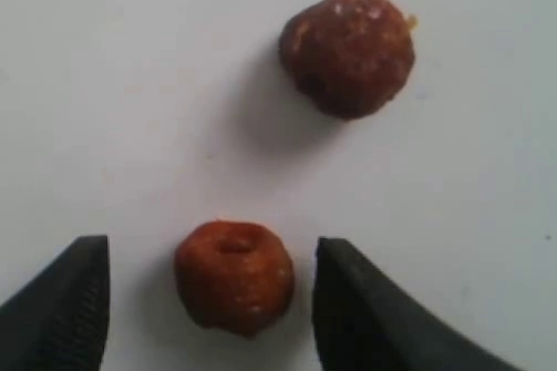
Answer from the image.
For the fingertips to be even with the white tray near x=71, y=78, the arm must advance 1.1 inches.
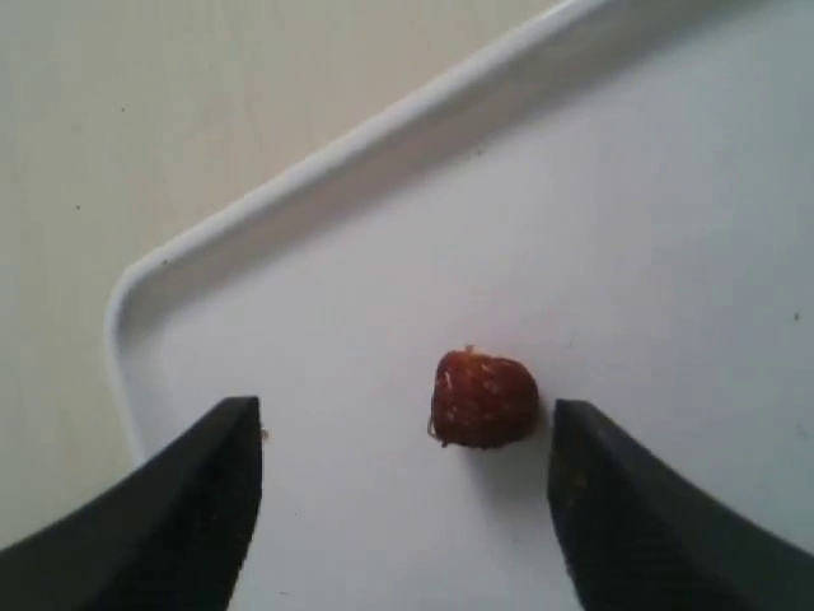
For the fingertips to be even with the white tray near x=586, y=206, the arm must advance 1.7 inches.
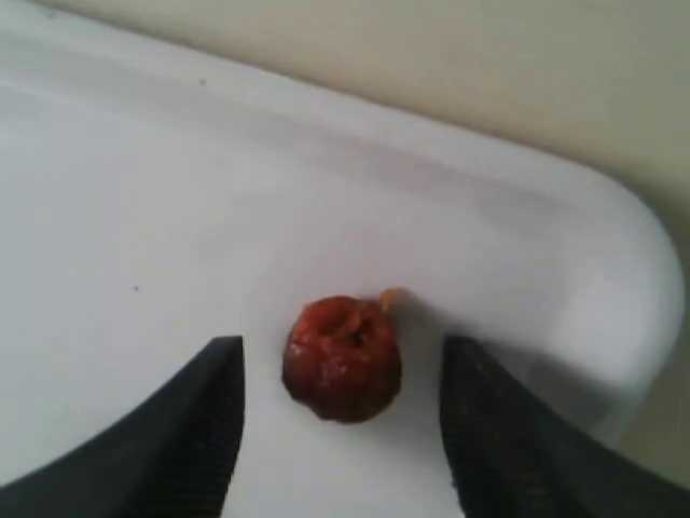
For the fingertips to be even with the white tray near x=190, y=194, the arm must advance 0.7 inches.
